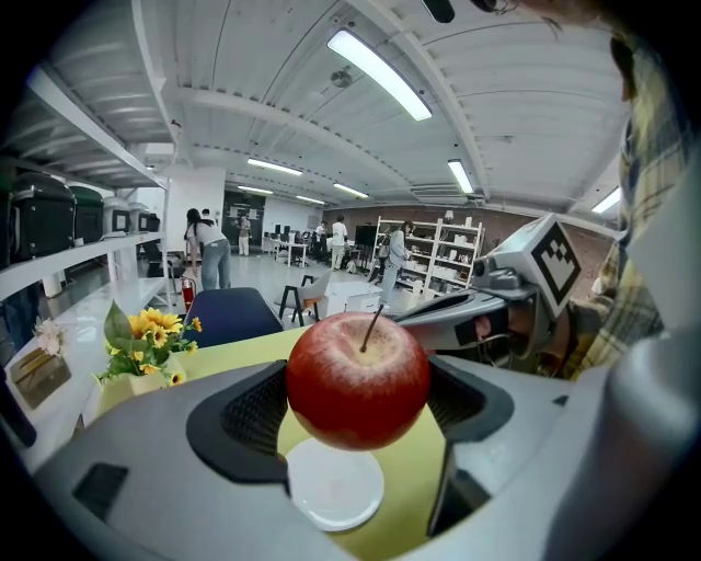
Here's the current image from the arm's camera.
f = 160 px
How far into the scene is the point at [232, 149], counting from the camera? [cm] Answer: 274
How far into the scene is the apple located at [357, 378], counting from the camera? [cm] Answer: 7
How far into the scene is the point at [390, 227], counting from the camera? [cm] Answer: 487
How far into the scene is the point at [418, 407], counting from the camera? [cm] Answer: 8
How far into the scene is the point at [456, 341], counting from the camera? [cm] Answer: 12
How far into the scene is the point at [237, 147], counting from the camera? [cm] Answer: 267
